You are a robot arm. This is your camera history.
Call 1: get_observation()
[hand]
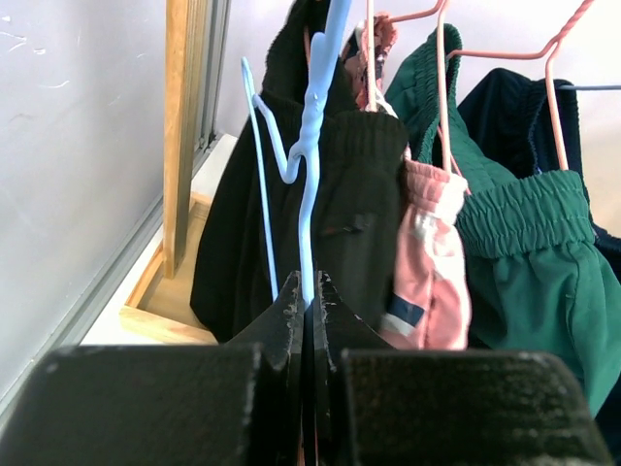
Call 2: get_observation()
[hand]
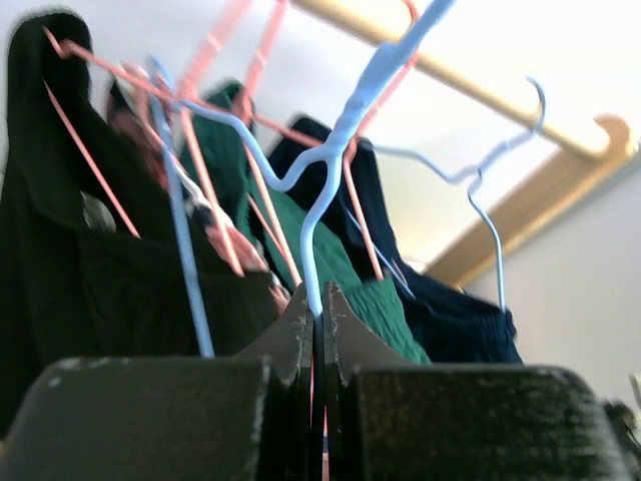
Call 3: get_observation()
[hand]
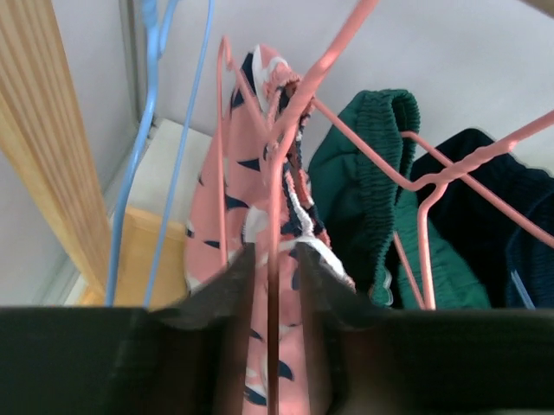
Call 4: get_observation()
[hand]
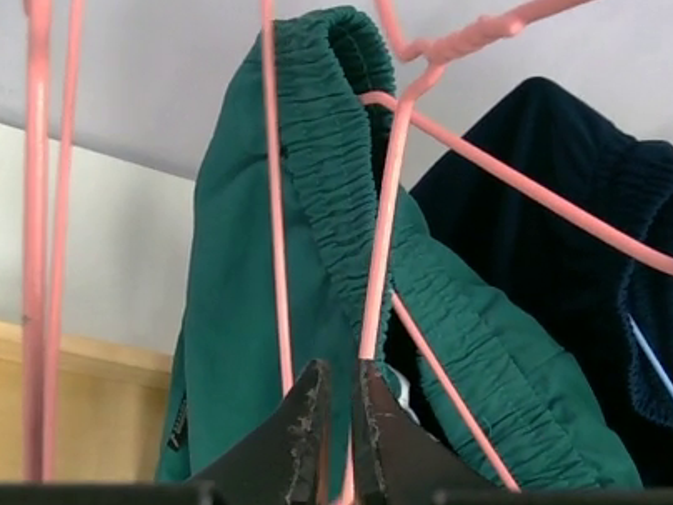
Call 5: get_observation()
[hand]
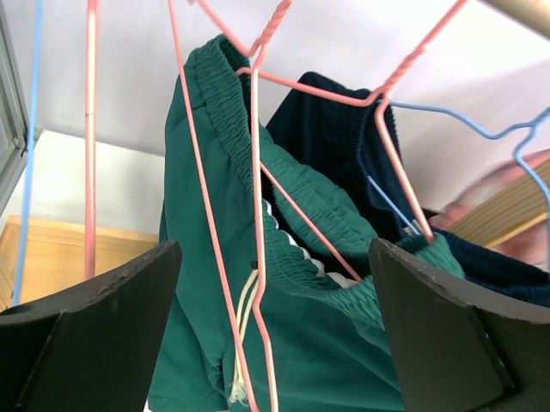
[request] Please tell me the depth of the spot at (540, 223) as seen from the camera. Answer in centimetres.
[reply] 33.2 centimetres
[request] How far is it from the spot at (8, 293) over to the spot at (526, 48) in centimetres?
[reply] 85.2 centimetres
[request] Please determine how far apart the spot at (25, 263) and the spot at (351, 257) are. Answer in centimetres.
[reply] 49.2 centimetres
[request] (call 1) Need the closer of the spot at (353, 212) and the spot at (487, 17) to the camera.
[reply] the spot at (353, 212)
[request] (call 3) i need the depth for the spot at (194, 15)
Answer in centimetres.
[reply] 46.7 centimetres
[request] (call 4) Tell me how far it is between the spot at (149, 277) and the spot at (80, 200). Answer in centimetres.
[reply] 10.2 centimetres
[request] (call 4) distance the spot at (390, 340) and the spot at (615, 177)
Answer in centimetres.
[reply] 12.5 centimetres
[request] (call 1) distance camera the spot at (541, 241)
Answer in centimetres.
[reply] 23.3 centimetres
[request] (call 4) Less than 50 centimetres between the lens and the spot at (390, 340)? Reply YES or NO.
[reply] YES
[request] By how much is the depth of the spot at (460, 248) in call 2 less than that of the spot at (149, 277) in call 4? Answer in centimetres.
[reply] 13.5 centimetres
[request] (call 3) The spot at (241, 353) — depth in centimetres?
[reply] 10.0 centimetres
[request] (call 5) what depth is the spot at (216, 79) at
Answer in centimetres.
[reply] 29.9 centimetres
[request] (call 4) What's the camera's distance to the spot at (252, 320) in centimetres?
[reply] 31.5 centimetres
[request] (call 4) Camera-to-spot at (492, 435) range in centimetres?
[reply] 27.9 centimetres
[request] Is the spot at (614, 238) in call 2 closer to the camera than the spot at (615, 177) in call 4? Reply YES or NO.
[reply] NO
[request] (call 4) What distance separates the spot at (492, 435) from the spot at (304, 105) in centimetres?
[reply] 16.2 centimetres
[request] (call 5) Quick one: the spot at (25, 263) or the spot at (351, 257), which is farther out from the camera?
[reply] the spot at (25, 263)
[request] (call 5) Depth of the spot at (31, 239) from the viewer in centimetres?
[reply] 51.1 centimetres
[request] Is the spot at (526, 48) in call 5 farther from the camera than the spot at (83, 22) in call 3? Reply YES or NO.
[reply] YES
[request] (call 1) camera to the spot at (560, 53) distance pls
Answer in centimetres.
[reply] 56.0 centimetres
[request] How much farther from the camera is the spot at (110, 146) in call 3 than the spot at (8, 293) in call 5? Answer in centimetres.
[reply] 15.0 centimetres
